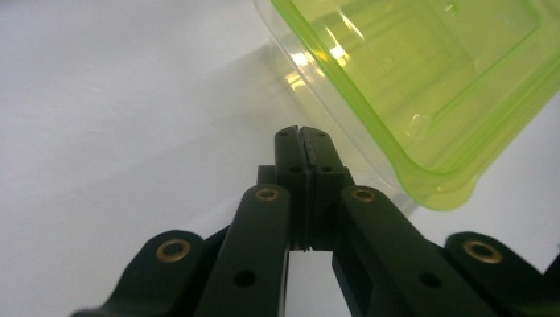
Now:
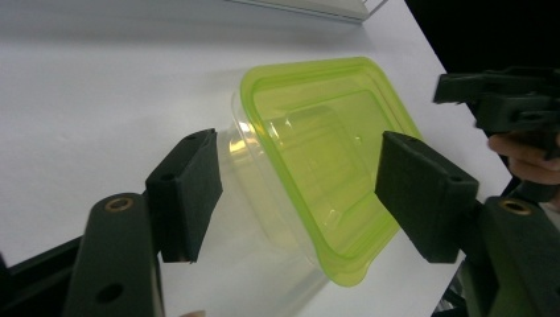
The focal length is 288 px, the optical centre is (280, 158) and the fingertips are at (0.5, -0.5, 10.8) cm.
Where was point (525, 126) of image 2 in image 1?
out of view
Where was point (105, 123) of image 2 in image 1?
[134, 64]
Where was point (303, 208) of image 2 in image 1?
[375, 123]
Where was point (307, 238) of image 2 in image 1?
[383, 158]
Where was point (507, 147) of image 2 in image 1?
out of view
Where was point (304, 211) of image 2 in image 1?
[377, 127]
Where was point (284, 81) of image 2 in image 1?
out of view
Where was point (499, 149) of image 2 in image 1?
out of view
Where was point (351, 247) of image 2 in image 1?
[449, 159]
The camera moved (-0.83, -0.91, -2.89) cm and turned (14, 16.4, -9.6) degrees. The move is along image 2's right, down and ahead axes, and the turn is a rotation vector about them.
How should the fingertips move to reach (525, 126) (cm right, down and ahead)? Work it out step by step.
Same point in image 1: out of view, so can't triangulate
Estimated depth: about 19.5 cm
Right of the camera: about 16.8 cm
Down from the camera: about -2.2 cm
Offset = (right, down, depth) - fingertips = (16.8, -2.2, 19.5) - (0.5, -0.5, 10.8) = (16.3, -1.7, 8.7) cm
Between the fingers? no
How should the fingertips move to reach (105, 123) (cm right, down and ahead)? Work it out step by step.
Same point in image 1: (134, 64)
Lens distortion: small
With the camera's turn undone = (134, 64) rotated by (-14, -16.4, 9.6) degrees = (40, 93)
Parallax in x = 40 - 105 = -65 px
Pixels from centre = 40 - 280 = -240 px
Depth = (focal length * move right - pixels from centre * move ahead) / parallax = (288 * (-0.83) - (-240) * (-2.89)) / (-65) = (-239.04 - 693.6) / (-65) = -932.64 / (-65) = 14.3 cm
Right of the camera: about -8.8 cm
Down from the camera: about -1.8 cm
Offset = (right, down, depth) - fingertips = (-8.8, -1.8, 14.3) - (0.5, -0.5, 10.8) = (-9.3, -1.3, 3.5) cm
Between the fingers? no
